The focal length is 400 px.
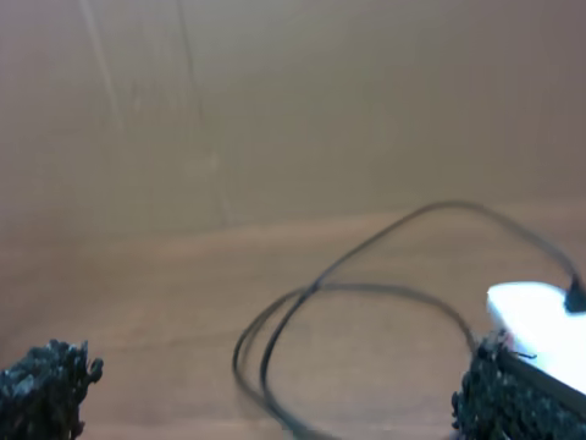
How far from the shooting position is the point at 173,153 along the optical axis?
62.6 centimetres

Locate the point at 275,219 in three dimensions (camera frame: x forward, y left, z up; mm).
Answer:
(655, 30, 1)

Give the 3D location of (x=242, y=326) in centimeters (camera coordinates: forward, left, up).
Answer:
(44.0, 5.7, -11.9)

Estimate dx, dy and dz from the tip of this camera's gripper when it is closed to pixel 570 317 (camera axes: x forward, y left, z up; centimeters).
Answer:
(19.6, -20.4, -3.6)

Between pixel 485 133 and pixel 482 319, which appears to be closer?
pixel 482 319

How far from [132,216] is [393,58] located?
489 millimetres

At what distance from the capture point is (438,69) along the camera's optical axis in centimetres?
53.9

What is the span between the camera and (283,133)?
596mm

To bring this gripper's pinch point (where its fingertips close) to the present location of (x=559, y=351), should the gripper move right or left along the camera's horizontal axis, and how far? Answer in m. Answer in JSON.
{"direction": "right", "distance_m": 0.187}

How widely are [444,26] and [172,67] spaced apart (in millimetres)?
379

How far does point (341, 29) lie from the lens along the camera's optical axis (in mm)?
532

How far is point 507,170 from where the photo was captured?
58.5 centimetres

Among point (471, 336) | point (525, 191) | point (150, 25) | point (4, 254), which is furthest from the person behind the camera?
point (4, 254)

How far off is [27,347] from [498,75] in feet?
2.291

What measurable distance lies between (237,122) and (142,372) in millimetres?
368

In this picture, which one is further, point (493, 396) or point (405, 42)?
point (405, 42)

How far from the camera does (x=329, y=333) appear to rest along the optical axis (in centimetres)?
40.7

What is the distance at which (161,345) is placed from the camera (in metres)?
0.434

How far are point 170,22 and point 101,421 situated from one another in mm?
499

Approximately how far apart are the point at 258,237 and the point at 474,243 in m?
0.316

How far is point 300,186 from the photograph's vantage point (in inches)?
24.69

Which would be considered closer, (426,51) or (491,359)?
(491,359)

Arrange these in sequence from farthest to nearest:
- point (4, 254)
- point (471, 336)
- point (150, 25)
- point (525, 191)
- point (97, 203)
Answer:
point (4, 254), point (97, 203), point (525, 191), point (150, 25), point (471, 336)

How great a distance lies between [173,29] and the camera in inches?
21.68

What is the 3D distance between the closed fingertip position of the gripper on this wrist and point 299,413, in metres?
0.259

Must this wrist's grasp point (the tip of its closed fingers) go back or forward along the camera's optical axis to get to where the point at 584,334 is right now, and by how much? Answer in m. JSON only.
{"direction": "forward", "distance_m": 0.184}

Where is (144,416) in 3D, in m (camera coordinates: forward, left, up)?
(0.345, 0.131, -0.173)
